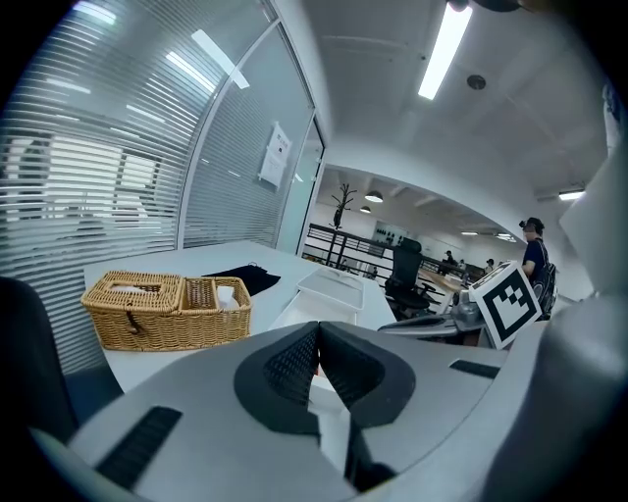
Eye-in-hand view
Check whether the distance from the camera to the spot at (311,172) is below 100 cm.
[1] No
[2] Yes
[1] No

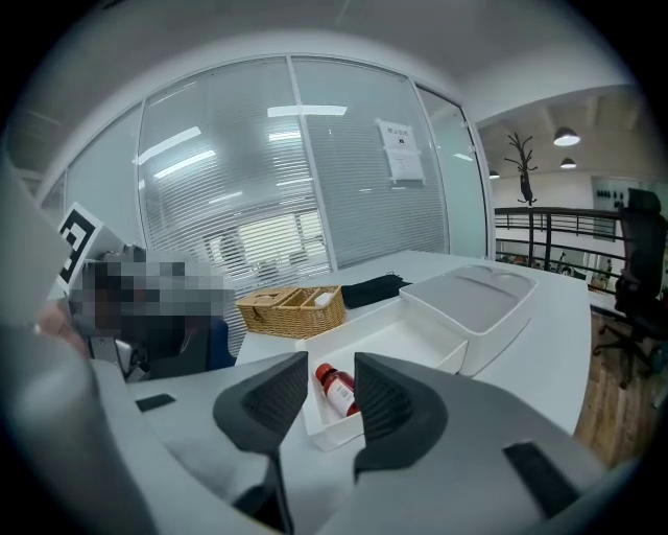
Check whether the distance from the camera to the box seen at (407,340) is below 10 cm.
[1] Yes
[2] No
[2] No

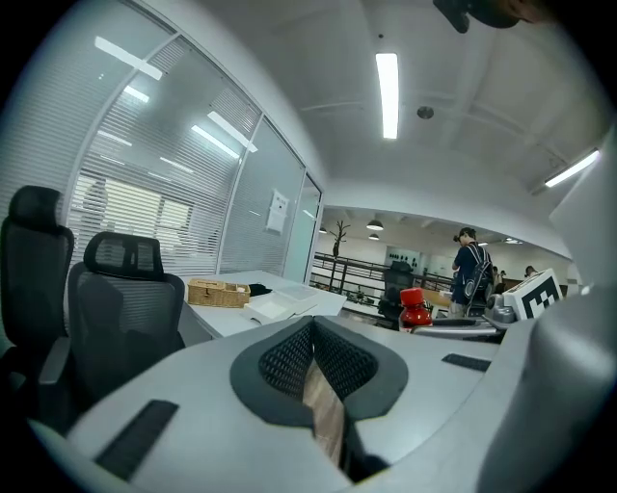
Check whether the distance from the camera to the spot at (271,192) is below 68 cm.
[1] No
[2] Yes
[1] No

